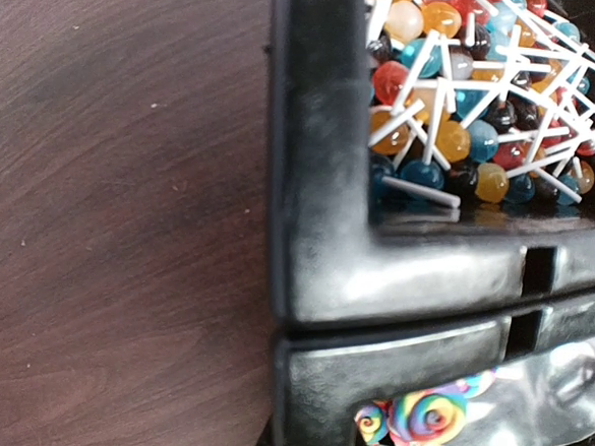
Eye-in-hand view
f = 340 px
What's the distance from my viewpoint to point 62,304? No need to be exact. Approximately 0.18 metres.
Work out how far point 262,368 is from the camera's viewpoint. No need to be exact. Approximately 0.18 metres.
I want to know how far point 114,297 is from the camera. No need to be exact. Approximately 0.18 metres.
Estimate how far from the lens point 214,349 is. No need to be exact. Approximately 0.18 metres.
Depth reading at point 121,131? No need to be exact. Approximately 0.19 metres.
